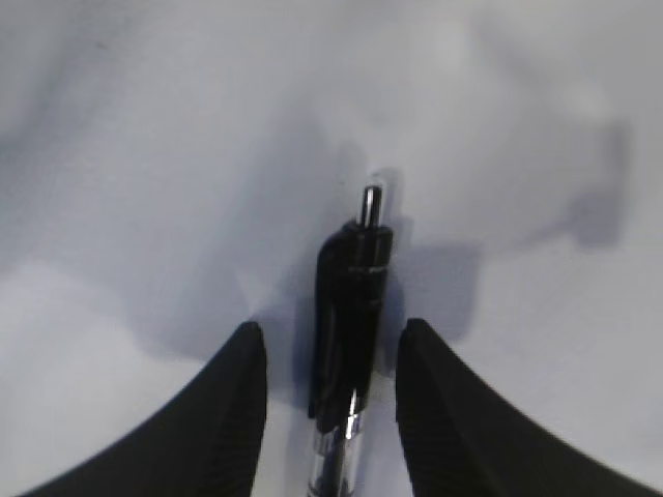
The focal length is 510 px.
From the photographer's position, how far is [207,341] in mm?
122

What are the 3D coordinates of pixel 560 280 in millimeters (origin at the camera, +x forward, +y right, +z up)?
(121, 54, -12)

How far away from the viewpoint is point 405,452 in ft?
0.360

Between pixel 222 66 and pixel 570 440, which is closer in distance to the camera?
pixel 222 66

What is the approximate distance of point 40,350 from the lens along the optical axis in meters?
0.121

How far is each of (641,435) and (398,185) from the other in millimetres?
93

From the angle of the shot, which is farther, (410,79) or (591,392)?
(591,392)

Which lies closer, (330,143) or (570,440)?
(330,143)

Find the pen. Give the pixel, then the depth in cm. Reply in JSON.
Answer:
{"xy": [350, 300], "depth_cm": 11.0}

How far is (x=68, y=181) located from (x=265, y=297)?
0.050 m

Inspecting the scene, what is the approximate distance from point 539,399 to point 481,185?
0.057 meters

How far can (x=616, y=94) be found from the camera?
11.2 cm

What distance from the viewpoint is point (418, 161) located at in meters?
0.113

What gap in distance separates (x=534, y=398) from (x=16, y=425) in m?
0.128

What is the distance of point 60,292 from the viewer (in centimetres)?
11.8

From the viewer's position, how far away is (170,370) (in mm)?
123

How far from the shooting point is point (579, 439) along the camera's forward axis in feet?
0.434

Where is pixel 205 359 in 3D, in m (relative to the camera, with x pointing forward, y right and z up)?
(0.123, -0.031, -0.032)
